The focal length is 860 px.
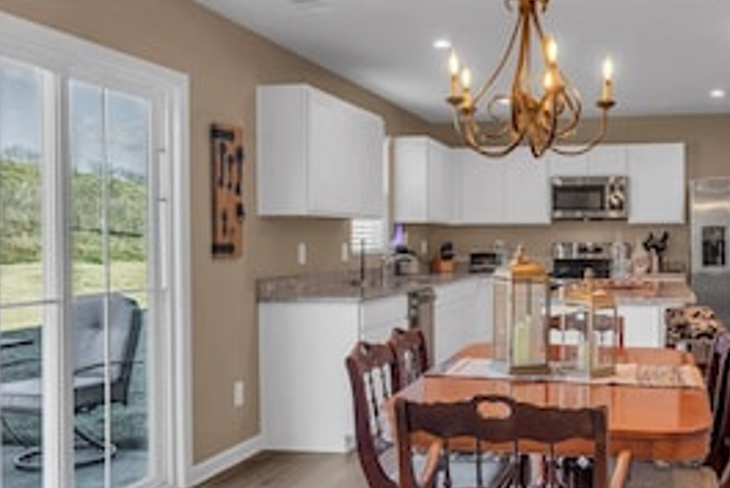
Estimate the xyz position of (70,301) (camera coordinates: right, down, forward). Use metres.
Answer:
(-1.17, 0.24, 3.81)

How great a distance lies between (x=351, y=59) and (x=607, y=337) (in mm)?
3318

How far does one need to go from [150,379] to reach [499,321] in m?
2.04

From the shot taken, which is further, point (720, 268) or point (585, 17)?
point (720, 268)

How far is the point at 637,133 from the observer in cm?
820

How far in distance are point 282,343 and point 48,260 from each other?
5.81 ft

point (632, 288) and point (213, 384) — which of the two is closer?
point (213, 384)

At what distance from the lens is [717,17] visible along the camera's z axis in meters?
4.51

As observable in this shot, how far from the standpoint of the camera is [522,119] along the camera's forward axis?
3116 mm

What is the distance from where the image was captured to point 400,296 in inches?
224

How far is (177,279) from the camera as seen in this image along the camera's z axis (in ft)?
14.6

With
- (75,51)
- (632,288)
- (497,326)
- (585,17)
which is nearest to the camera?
(497,326)

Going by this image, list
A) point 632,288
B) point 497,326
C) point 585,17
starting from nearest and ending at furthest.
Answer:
point 497,326
point 585,17
point 632,288

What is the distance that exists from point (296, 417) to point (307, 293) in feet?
2.79

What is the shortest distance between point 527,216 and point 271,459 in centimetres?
409

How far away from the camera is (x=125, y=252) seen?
13.7 ft

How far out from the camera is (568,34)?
497 cm

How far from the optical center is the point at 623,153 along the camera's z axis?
792 centimetres

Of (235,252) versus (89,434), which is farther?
(235,252)

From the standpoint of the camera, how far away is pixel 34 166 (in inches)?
144

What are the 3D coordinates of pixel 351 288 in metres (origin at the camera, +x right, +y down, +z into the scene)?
(-0.07, 0.31, 6.25)

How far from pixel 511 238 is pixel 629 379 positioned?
6043 millimetres

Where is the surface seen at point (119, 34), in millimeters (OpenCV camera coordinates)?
(-1048, -925, 4053)
